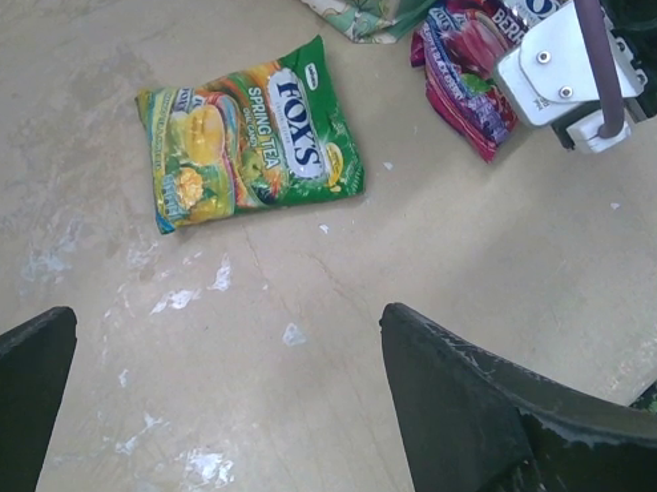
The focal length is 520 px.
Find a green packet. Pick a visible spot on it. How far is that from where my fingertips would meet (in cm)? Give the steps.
Where the fingertips would meet: pixel (226, 316), depth ≈ 14.8 cm
Green packet: pixel (256, 138), depth ≈ 39.8 cm
Ahead = object depth - fingertip depth = 39.8 - 14.8 = 25.0 cm
Right of the fingertips ≈ 0.9 cm
Down from the fingertips ≈ -9.4 cm
Straight-line distance = √(ahead² + right² + down²) = √(25.0² + 0.9² + (-9.4)²) = 26.7 cm
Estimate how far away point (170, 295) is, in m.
0.41
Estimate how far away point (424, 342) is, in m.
0.11
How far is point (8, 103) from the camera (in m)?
0.48
